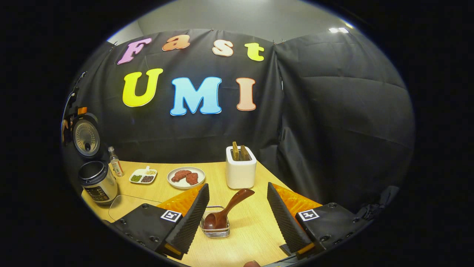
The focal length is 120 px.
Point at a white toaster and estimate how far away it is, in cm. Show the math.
Position in the image: (240, 168)
Endpoints: (226, 165), (256, 165)
Size in pixels = 256 - 226 = 30 px
Actual size ≈ 12.0 cm
Distance from the camera = focal length × actual size / size in pixels = 120 × 12.0 / 30 = 48.0 cm
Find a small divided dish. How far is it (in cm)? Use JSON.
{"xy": [143, 176], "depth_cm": 45.2}
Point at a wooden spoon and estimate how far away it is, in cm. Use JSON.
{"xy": [227, 209], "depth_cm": 21.3}
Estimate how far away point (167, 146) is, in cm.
72.7
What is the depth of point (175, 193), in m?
0.407
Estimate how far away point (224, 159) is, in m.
0.911
